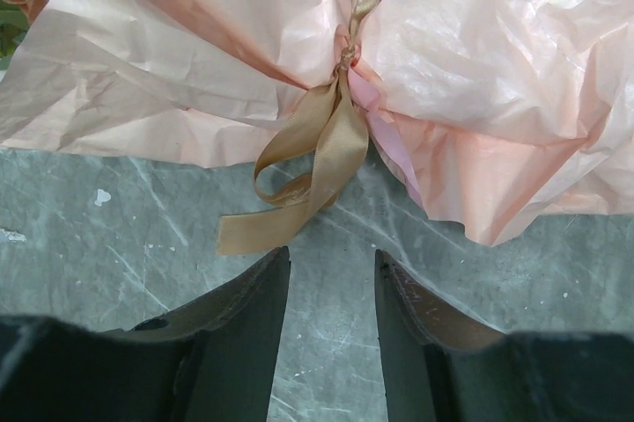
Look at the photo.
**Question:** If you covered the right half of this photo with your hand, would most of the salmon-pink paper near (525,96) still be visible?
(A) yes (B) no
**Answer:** B

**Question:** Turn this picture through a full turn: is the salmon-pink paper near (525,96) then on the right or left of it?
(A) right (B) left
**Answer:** A

